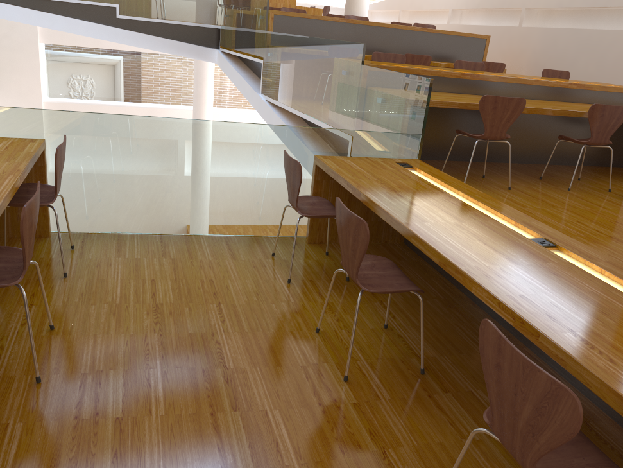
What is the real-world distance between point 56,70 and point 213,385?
42.4 ft

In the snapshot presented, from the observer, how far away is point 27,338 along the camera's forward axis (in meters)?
2.45

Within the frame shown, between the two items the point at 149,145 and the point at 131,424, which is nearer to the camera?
the point at 131,424

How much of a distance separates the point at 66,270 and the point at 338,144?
6.08 ft

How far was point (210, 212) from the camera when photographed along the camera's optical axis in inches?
149

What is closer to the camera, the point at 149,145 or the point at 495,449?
the point at 495,449

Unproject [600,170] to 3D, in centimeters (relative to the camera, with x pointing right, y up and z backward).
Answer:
(284, 62, -556)

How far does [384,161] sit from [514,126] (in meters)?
2.17

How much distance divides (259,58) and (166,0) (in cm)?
258

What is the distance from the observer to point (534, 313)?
1.76 m

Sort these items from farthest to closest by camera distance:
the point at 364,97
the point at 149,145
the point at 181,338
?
the point at 364,97
the point at 149,145
the point at 181,338

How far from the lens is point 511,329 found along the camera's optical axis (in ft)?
9.61

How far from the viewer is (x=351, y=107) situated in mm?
4938

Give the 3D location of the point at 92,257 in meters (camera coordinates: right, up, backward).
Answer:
(-1.27, -0.14, -3.32)

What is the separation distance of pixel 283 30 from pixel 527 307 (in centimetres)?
619

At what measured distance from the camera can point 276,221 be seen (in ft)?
12.8

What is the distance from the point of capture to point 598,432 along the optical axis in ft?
7.27

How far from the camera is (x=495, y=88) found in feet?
17.0

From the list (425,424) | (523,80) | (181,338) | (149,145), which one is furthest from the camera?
(523,80)

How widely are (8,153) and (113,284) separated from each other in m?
0.88

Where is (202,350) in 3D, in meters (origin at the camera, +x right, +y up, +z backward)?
(-0.48, -0.51, -2.50)

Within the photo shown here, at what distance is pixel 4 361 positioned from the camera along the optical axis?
2287 mm

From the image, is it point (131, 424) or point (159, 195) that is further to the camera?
point (159, 195)
